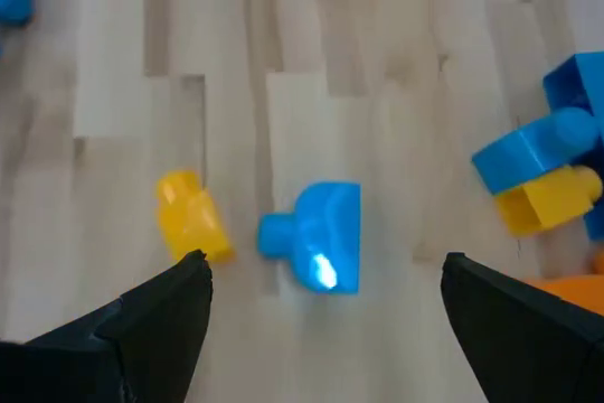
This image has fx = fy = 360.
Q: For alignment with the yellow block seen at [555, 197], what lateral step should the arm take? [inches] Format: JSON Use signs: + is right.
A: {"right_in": 5.9}
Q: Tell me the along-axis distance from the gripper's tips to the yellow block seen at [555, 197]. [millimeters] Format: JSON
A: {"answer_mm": 115}
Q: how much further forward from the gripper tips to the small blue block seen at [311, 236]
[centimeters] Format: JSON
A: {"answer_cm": 9.1}
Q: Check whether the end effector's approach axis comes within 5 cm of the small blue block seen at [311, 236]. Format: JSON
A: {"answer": true}
